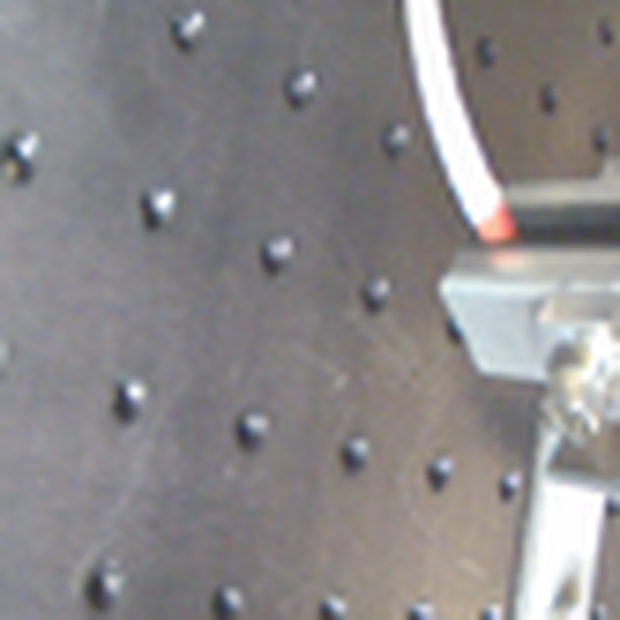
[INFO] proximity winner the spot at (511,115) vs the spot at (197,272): the spot at (197,272)
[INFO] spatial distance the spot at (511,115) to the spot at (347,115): 60 millimetres
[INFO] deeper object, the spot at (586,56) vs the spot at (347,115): the spot at (586,56)
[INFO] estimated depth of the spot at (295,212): 175 millimetres
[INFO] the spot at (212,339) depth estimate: 164 millimetres
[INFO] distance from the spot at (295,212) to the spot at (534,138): 87 millimetres
